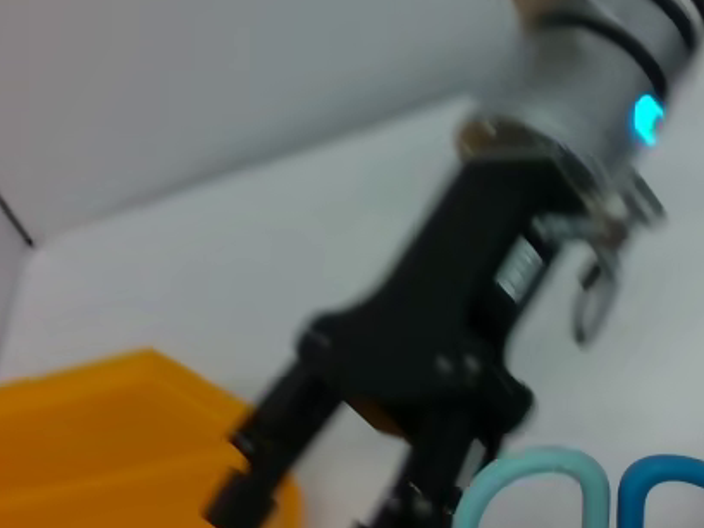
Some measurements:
Find the distance between pixel (40, 174) and the camera. I need it in cm. -> 75.8 cm.
between pixel (31, 497) and pixel (494, 413) which is further from camera -> Pixel (31, 497).
How much is the distance from pixel (441, 520) to pixel (226, 85)? I need it in cm. -> 49.4 cm.
Need to know how much deeper pixel (334, 128) is than pixel (441, 520). I need it in cm. -> 47.3 cm.
